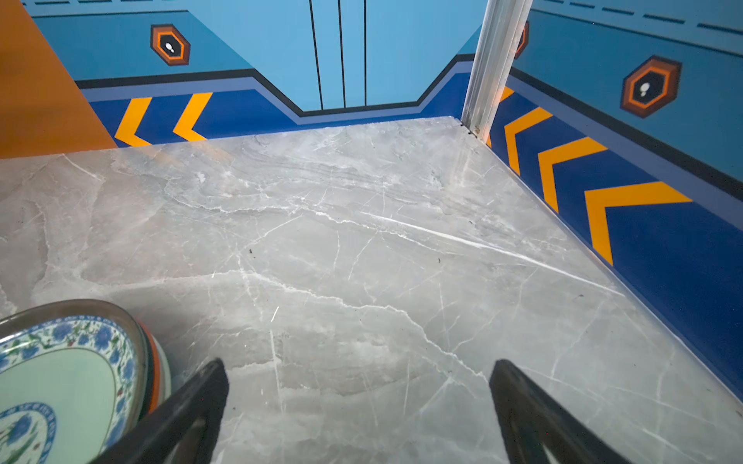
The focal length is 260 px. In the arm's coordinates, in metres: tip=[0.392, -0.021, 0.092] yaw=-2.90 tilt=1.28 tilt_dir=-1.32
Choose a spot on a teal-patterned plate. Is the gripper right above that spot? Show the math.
Teal-patterned plate: at (68, 373)
Spot straight below the gripper: (362, 427)
Offset right in the image ≈ -0.165 m
Offset up in the image ≈ 0.019 m
Image right, in the arm's axes = (cos(yaw), sin(yaw)) = (cos(-2.90), sin(-2.90)) = (-0.971, -0.239)
Image up, in the arm's axes = (-sin(yaw), cos(yaw)) = (0.239, -0.971)
Move = offset right × image right + offset up × image up = -0.165 × (-0.971, -0.239) + 0.019 × (0.239, -0.971) = (0.165, 0.021) m
Goal = tip + move = (0.392, -0.021) + (0.165, 0.021) = (0.557, 0.000) m
Distance to move = √(0.165² + 0.021²) = 0.166 m
Lined up (within 0.02 m)? 0.166 ≥ 0.02, so no
